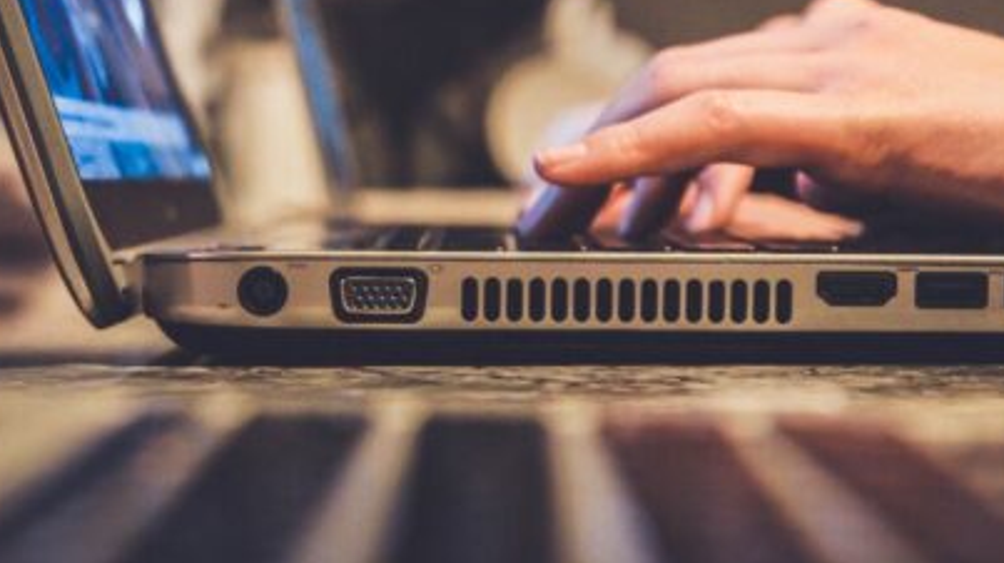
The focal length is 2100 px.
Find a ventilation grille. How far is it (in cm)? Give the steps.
Position in the image: (626, 300)
Opposite edges: (462, 300), (790, 302)
Size in the image = √((790 - 462)² + (302 - 300)²) = 328 px
True size ≈ 6.1 cm
Depth = focal length × true size / size in the image = 2100 × 6.1 / 328 = 39.1 cm
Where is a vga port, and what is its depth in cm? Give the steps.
Position in the image: (379, 295)
Opposite edges: (332, 295), (427, 295)
Size in the image = 427 - 332 = 95 px
True size ≈ 1.8 cm
Depth = focal length × true size / size in the image = 2100 × 1.8 / 95 = 39.8 cm
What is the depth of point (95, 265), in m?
0.39
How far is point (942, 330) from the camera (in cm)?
39.6
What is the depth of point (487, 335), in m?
0.39
